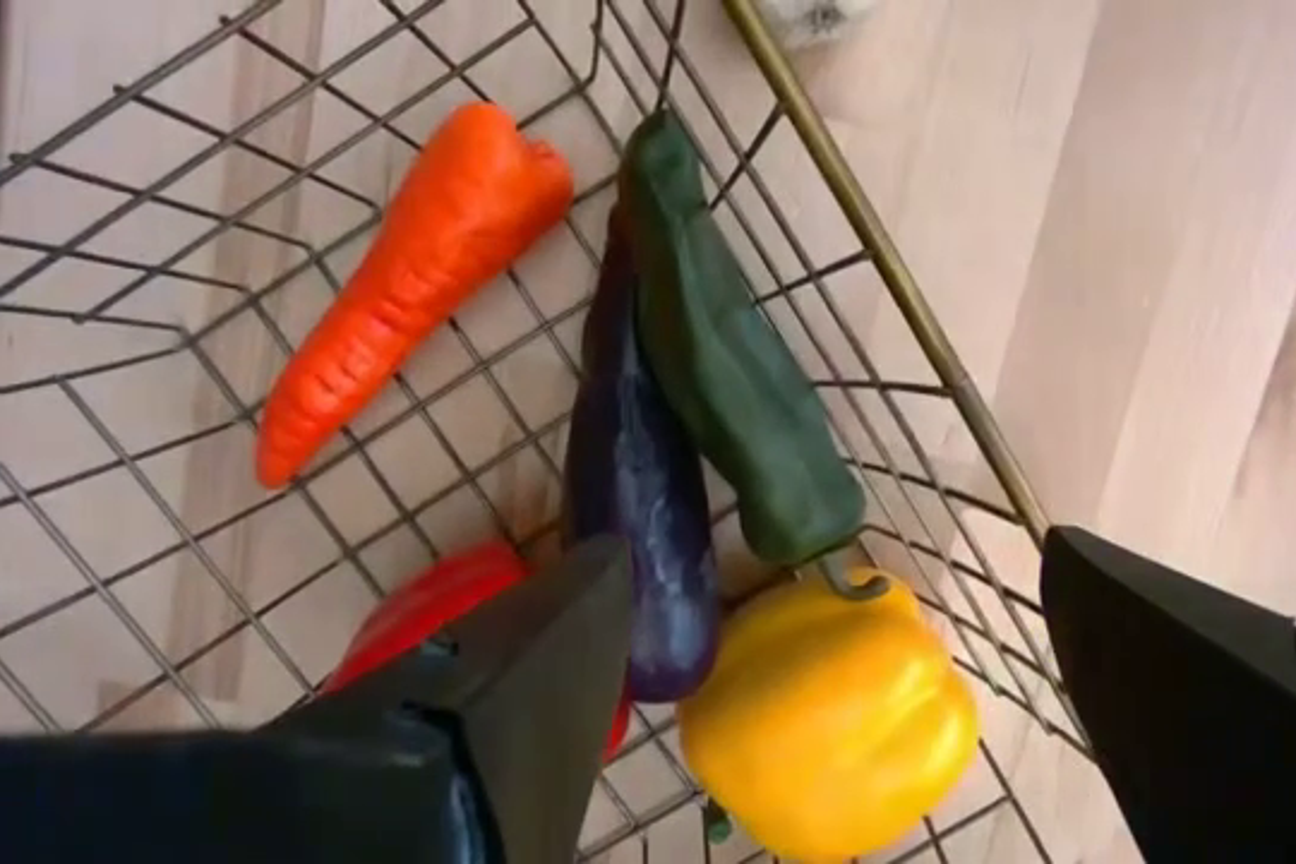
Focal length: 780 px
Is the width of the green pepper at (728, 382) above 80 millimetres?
no
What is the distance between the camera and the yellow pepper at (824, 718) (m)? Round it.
About 0.21 metres from the camera.
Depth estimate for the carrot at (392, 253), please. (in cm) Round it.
About 22 centimetres from the camera.
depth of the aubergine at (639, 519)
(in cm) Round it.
It's roughly 20 centimetres from the lens.
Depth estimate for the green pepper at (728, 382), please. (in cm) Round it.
Approximately 20 centimetres.
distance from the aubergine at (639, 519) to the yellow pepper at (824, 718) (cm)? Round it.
Around 7 centimetres.
